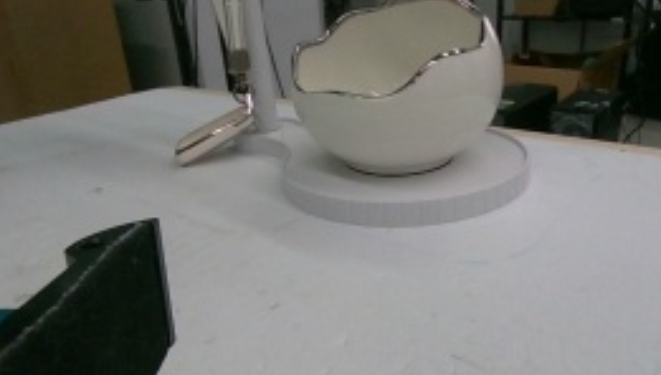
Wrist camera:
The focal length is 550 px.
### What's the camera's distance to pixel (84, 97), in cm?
Approx. 194.7 cm

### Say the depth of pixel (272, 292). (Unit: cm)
Approx. 25.6 cm

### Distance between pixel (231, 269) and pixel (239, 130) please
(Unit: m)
Approx. 0.205 m

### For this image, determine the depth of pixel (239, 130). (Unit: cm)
Approx. 46.3 cm

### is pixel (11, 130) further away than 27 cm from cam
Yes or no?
Yes

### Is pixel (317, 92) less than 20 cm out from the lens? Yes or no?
No

